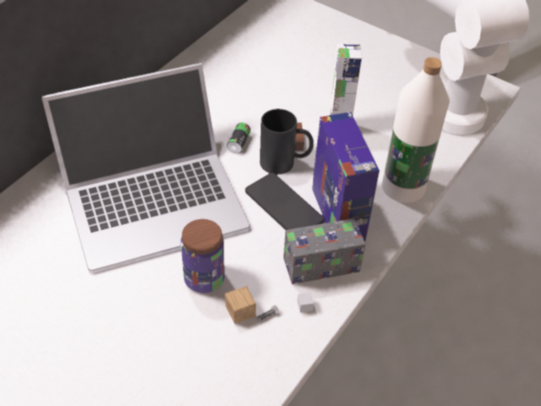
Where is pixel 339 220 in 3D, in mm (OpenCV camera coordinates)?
(123, 31, 1384)

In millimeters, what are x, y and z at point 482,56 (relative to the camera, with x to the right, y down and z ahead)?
(416, -288, 1522)

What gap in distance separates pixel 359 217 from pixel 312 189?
16.8 cm

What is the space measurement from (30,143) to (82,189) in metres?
0.14

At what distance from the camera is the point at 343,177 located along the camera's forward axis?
131.4 cm

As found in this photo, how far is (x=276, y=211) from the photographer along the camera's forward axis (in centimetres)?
148.6

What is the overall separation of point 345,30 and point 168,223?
0.74 metres

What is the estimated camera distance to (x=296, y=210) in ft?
4.89

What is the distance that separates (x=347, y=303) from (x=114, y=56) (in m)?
0.71

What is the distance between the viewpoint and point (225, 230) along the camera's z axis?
1.45 meters

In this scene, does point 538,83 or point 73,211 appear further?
point 538,83

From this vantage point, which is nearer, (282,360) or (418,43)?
(282,360)

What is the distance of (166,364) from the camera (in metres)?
1.27

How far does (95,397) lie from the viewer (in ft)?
4.02

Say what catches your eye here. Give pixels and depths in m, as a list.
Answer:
- phone (282,203): 1.500 m
- box (323,250): 1.333 m

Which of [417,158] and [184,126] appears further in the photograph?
[184,126]

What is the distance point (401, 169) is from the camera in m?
1.46

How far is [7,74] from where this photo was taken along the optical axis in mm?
1372
